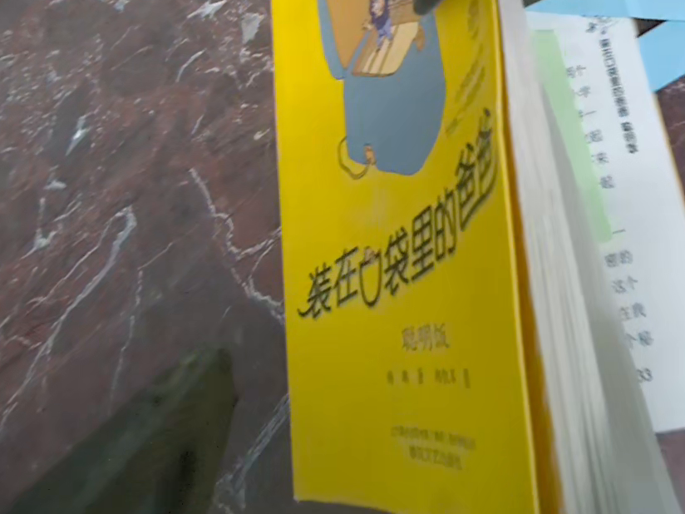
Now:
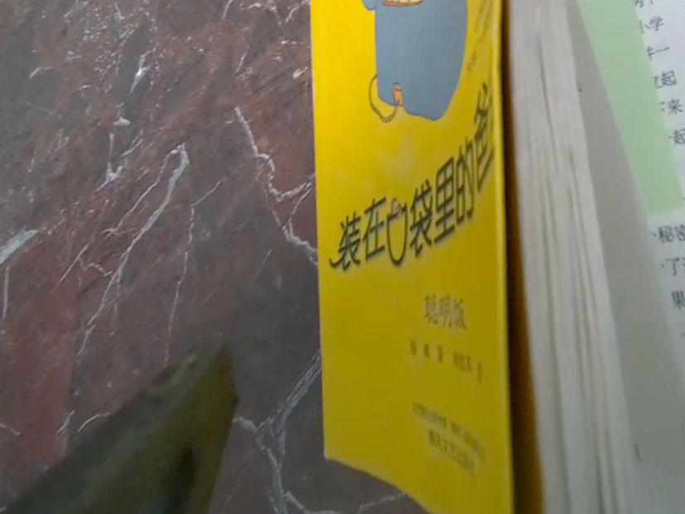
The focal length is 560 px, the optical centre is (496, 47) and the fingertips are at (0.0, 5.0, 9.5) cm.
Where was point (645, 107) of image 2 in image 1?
[581, 159]
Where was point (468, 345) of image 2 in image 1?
[451, 361]
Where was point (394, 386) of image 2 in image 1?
[370, 414]
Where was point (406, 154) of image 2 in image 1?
[378, 206]
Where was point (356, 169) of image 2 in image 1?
[325, 222]
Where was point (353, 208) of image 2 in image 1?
[323, 259]
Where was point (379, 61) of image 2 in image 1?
[348, 125]
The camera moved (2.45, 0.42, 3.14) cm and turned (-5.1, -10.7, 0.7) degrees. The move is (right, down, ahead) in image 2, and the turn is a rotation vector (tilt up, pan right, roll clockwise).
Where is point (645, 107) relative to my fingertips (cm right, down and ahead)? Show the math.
Same point in image 1: (581, 159)
Lens distortion: small
With the camera's turn undone = (581, 159) rotated by (5.1, 10.7, -0.7) degrees = (692, 110)
Disparity in x = 692 - 645 = 47 px
Pixels from centre = 692 - 496 = 196 px
Depth = (focal length × move right - pixels from centre × move ahead) / disparity = (560 × 2.45 - 196 × 3.14) / 47 = (1372 - 615.44) / 47 = 756.56 / 47 = 16.1 cm
Right of the camera = (x - centre x) × depth / focal length = (645 - 496) × 16.1 / 560 = 4.3 cm
Down from the camera = (y - centre y) × depth / focal length = (107 - 47) × 16.1 / 560 = 1.7 cm
From the fingertips = (right, down, depth) - fingertips = (4.3, 1.7, 16.1) - (0.0, 5.0, 9.5) = (4.3, -3.3, 6.6) cm
Would the fingertips close on that exact spot? no
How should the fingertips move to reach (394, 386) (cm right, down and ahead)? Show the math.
Same point in image 1: (370, 414)
Lens distortion: small
With the camera's turn undone = (370, 414) rotated by (5.1, 10.7, -0.7) degrees = (484, 340)
Disparity in x = 484 - 394 = 90 px
Pixels from centre = 484 - 496 = -12 px
Depth = (focal length × move right - pixels from centre × move ahead) / disparity = (560 × 2.45 - (-12) × 3.14) / 90 = (1372 - (-37.68)) / 90 = 1409.68 / 90 = 15.7 cm
Right of the camera ≈ -2.9 cm
Down from the camera ≈ 8.9 cm
From the fingertips = (right, down, depth) - fingertips = (-2.9, 8.9, 15.7) - (0.0, 5.0, 9.5) = (-2.9, 3.9, 6.2) cm
Would the fingertips close on that exact spot? no
